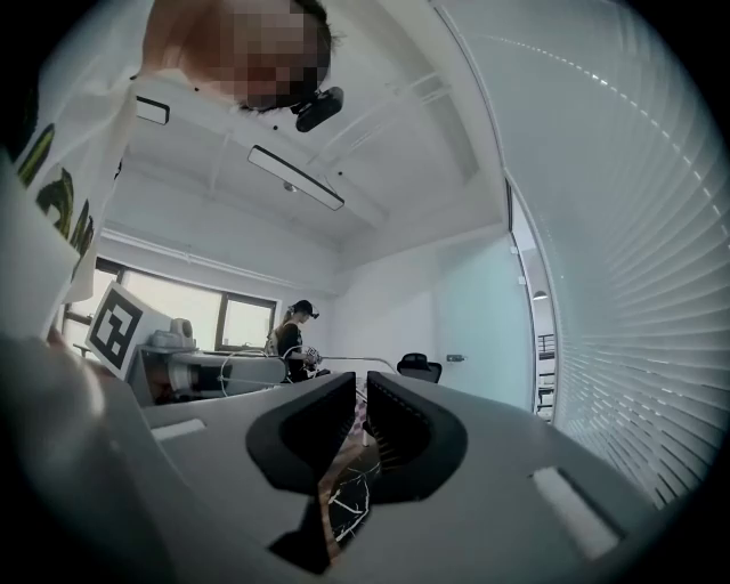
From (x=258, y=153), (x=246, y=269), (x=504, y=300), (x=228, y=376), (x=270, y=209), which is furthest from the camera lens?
(x=270, y=209)

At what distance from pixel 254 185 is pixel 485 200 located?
2.97 m

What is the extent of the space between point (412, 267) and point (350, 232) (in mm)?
1402

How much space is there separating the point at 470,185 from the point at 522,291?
4.831 ft

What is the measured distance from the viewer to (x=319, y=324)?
2.92 meters

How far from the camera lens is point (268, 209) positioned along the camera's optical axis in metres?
2.35

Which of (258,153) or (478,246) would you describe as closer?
(258,153)

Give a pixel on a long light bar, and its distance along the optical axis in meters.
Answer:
(295, 178), 1.472 meters

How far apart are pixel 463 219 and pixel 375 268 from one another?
1.37m

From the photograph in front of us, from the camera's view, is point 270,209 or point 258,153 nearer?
point 258,153

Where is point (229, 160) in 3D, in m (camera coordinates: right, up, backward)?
(-1.673, 1.582, -1.492)

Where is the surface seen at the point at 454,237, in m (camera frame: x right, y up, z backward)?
(1.056, 0.615, -1.897)

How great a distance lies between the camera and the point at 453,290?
70.31 inches

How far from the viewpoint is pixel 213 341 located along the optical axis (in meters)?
1.86

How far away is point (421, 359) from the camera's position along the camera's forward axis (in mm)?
1574

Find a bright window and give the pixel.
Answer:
(171, 315)

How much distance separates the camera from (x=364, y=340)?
8.047 ft

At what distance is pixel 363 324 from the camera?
2.53 meters

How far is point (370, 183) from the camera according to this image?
6.940ft
